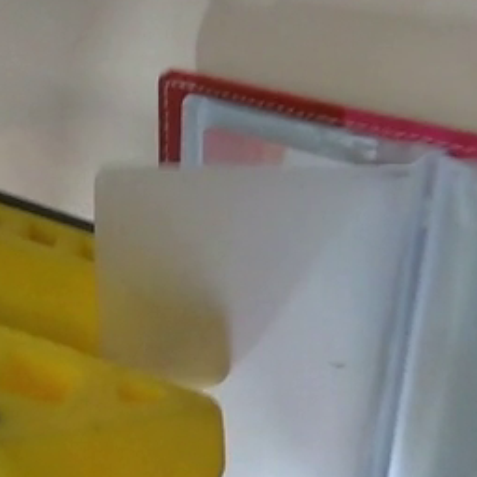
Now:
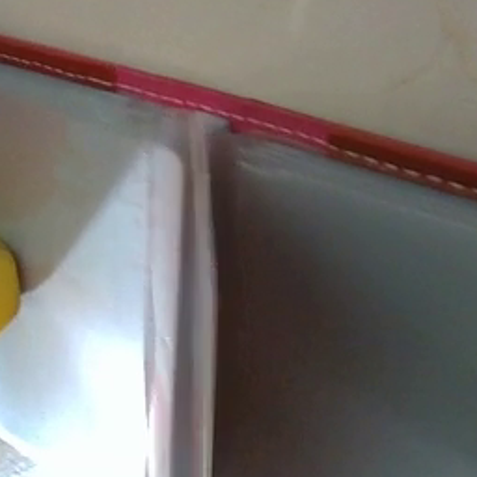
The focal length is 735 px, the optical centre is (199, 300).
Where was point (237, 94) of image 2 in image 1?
[456, 127]
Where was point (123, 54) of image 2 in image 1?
[353, 96]
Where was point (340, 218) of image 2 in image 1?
out of view
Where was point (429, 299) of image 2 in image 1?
out of view
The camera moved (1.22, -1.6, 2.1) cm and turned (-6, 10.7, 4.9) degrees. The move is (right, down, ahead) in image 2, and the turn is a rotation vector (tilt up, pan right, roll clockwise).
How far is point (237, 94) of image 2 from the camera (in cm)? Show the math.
Match in image 1: (456, 127)
Lens distortion: small
With the camera's turn undone = (456, 127) rotated by (6, -10.7, -4.9) degrees = (297, 38)
Shift in x = 297 - 237 = 60 px
Pixels from centre = 297 - 199 = 98 px
Depth = (focal length * move right - pixels from centre * move ahead) / shift = (735 * 1.22 - 98 * 2.1) / 60 = (896.7 - 205.8) / 60 = 690.9 / 60 = 11.5 cm
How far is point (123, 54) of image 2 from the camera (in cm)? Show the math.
Match in image 1: (353, 96)
Lens distortion: small
With the camera's turn undone = (353, 96) rotated by (6, -10.7, -4.9) degrees = (195, 8)
Shift in x = 195 - 123 = 72 px
Pixels from centre = 195 - 199 = -4 px
Depth = (focal length * move right - pixels from centre * move ahead) / shift = (735 * 1.22 - (-4) * 2.1) / 72 = (896.7 - (-8.4)) / 72 = 905.1 / 72 = 12.6 cm
